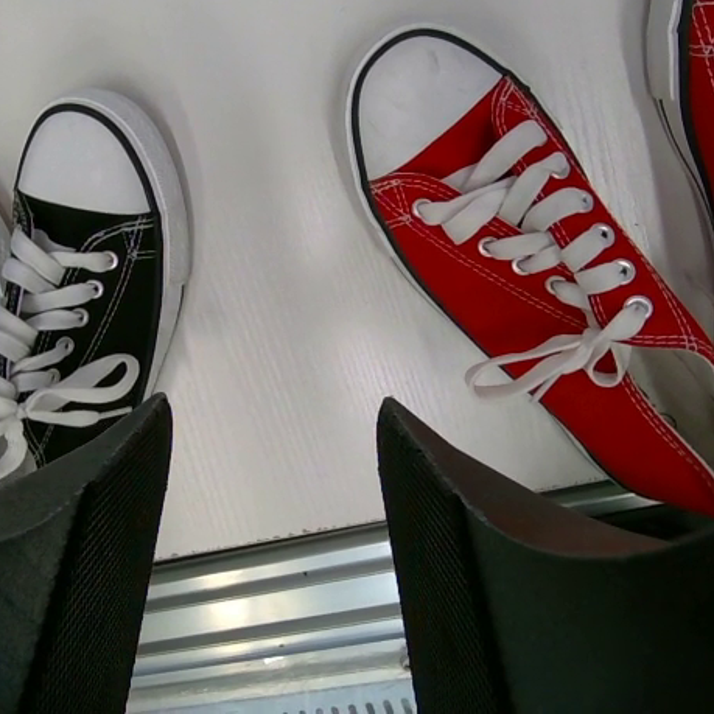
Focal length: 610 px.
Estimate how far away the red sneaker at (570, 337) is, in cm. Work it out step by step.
Actual size ~ 23.2 cm
Endpoints: (367, 55), (693, 509)
Apparent size = sqrt((693 - 367)**2 + (509 - 55)**2) = 559 px
Depth = focal length * actual size / apparent size = 610 * 23.2 / 559 = 25.3 cm
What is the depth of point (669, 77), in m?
0.24
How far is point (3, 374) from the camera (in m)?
0.28
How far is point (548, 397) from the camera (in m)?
0.27
